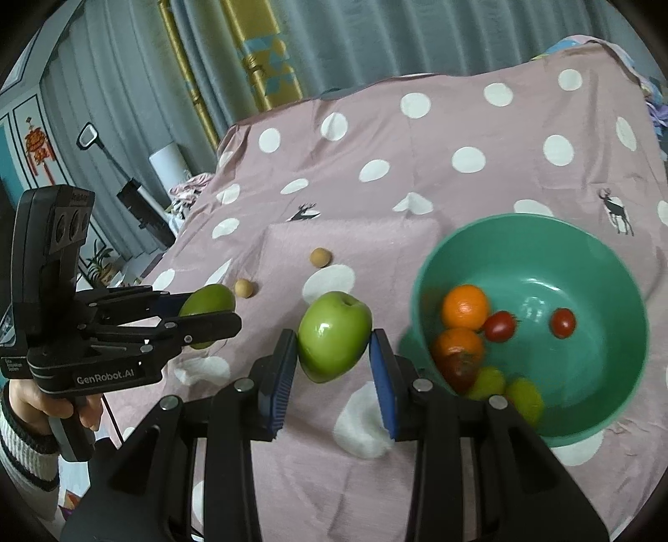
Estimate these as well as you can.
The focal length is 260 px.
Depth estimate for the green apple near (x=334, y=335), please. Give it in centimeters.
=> 10.6 cm
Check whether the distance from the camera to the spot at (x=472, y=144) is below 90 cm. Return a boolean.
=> true
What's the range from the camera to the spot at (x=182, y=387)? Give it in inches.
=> 8.7 in
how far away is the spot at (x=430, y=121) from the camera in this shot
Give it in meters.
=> 0.460 m
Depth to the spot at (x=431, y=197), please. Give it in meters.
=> 0.392 m
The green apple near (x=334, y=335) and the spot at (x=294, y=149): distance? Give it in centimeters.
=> 61.2 cm
